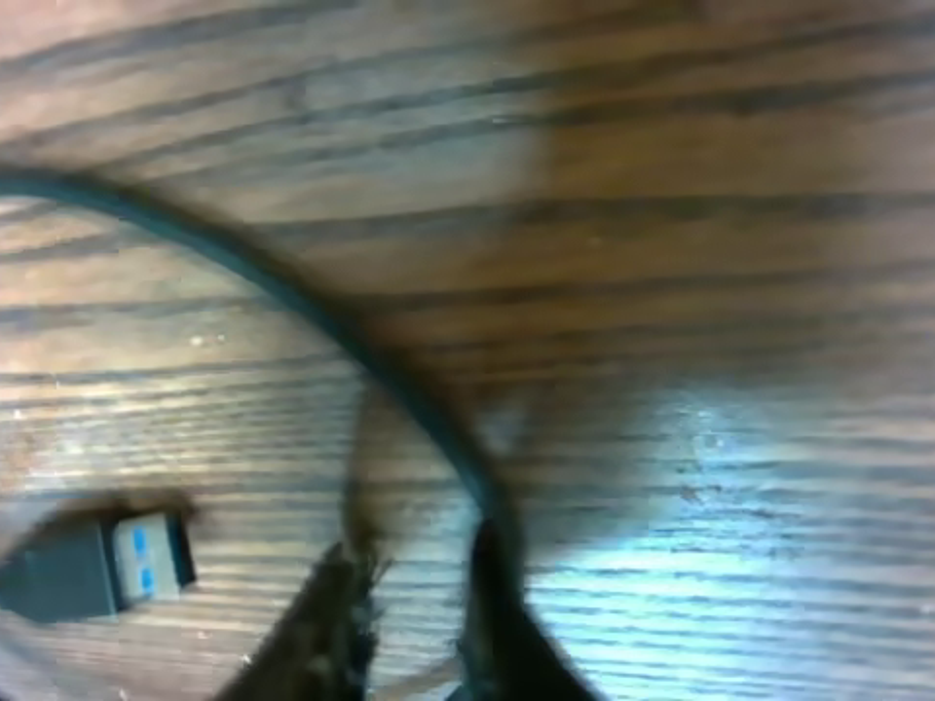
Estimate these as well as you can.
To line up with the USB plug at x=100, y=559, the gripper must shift left.
